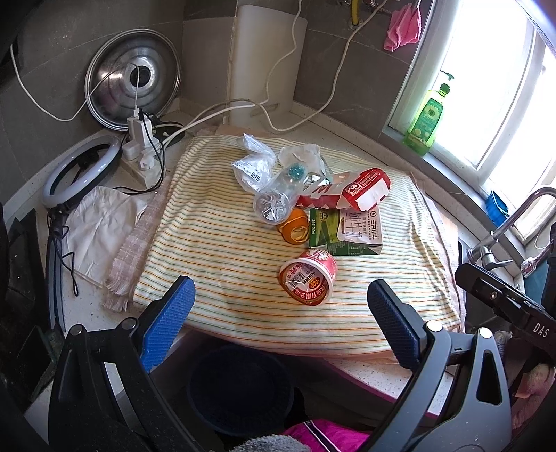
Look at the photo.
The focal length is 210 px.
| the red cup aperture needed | 7.6 cm |
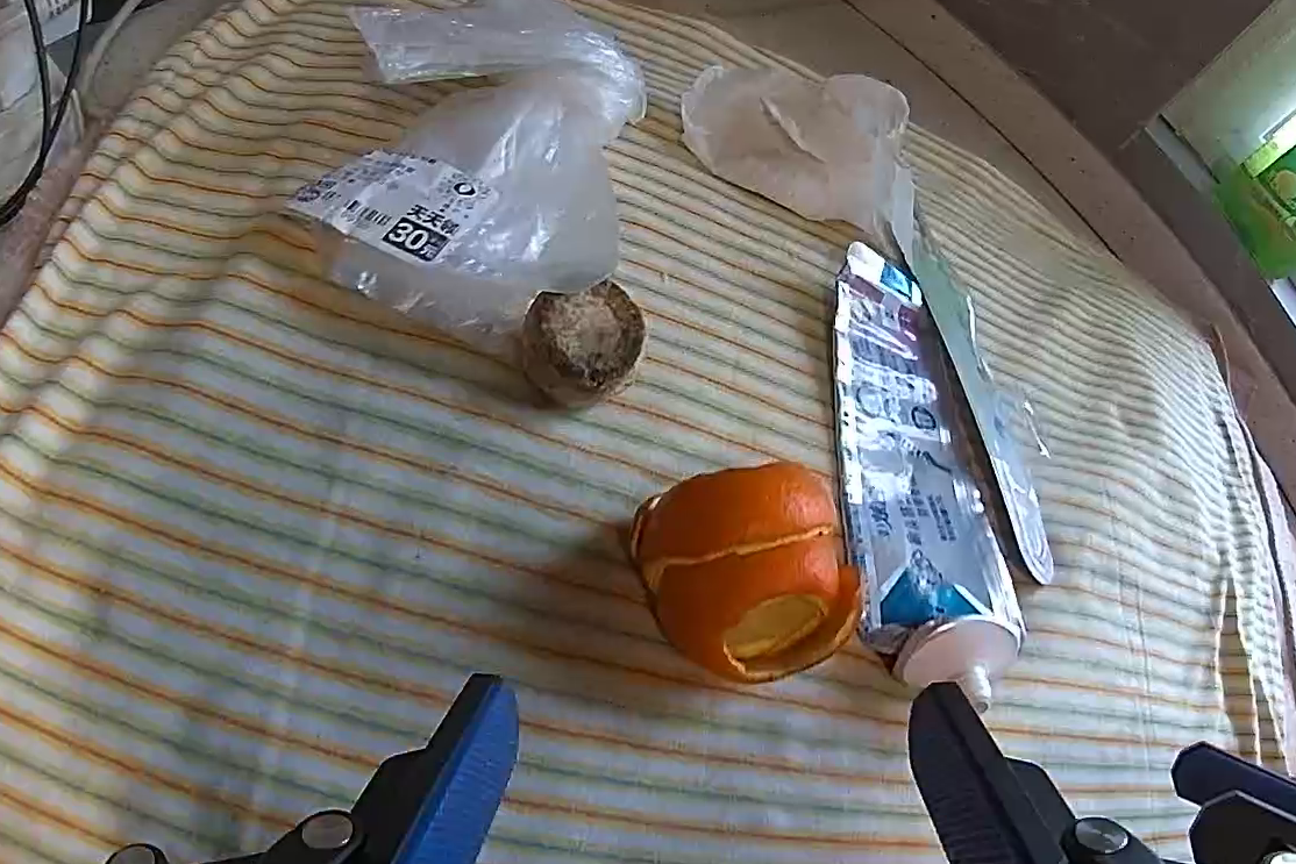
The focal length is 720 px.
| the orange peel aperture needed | 4.8 cm |
